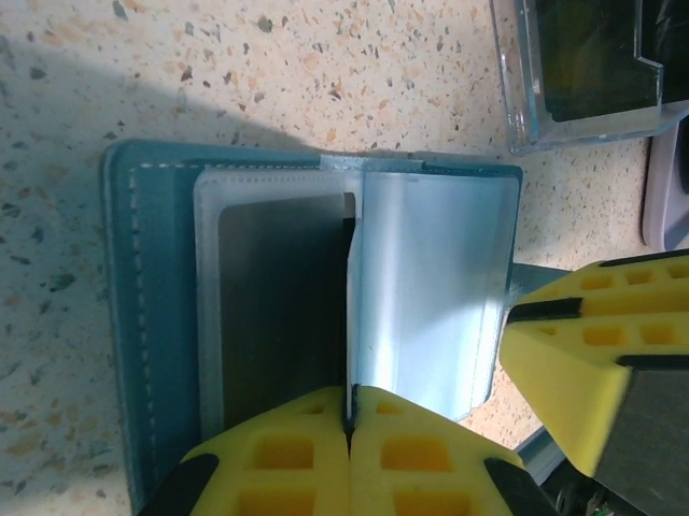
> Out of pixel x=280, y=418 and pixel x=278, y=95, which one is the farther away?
Pixel x=278, y=95.
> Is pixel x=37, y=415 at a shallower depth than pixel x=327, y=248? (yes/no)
Yes.
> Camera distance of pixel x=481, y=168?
0.156 metres.
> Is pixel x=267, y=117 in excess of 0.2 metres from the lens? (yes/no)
No.
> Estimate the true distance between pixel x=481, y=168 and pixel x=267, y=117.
0.089 metres.
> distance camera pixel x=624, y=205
0.269 metres.
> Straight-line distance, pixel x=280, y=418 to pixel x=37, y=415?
0.050 metres.
